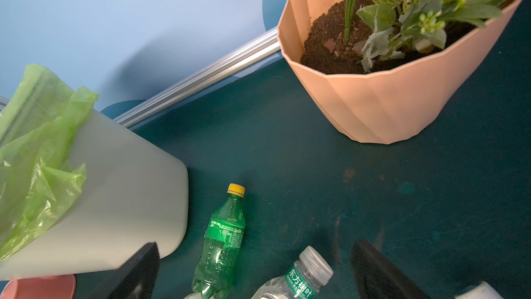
Question: Horizontally speaking, is the white cap at column 311, row 258 between the green Sprite bottle at column 225, row 230 and the left edge of the image?
Answer: no

Question: With the camera turned upside down around its lens axis, which side of the green Sprite bottle at column 225, row 230 would the white cap at column 311, row 258 be on, left or right?
Answer: left

Question: If the items were numbered upward starting from the bottom of the picture, which of the yellow cap at column 237, row 190 or the white cap at column 311, row 258 gets the larger number?
Answer: the yellow cap

